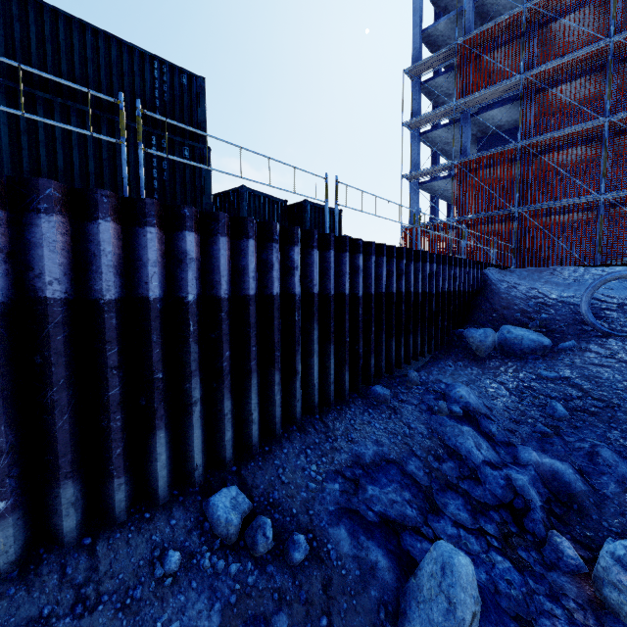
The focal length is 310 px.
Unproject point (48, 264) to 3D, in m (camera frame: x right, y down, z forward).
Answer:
(-2.76, -0.51, 3.26)

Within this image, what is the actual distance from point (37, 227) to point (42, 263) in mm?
358

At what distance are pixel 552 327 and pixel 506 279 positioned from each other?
10.5 feet

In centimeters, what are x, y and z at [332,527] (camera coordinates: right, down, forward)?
(28, 311, 455)

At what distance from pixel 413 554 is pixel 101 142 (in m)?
9.46

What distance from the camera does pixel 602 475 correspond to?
598 centimetres

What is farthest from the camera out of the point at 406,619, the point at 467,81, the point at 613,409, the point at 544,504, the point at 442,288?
the point at 467,81

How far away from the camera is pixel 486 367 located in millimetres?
9461

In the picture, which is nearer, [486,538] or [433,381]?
[486,538]

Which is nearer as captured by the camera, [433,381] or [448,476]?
[448,476]

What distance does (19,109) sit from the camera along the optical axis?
5.73 meters

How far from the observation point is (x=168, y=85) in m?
8.80

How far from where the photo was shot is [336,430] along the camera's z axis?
6.15 meters

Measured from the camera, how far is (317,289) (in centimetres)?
620

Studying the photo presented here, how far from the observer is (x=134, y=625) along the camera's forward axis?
323cm

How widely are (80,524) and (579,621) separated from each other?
248 inches

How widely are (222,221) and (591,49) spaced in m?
24.2

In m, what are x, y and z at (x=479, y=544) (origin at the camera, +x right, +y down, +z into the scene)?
(2.53, 3.52, 4.78)

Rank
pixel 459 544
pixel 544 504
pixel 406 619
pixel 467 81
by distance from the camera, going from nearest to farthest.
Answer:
pixel 406 619, pixel 459 544, pixel 544 504, pixel 467 81

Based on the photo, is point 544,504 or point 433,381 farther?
point 433,381

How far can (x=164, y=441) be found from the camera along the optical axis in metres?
4.20

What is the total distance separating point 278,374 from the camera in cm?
557

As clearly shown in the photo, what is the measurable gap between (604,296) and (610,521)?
10.2m
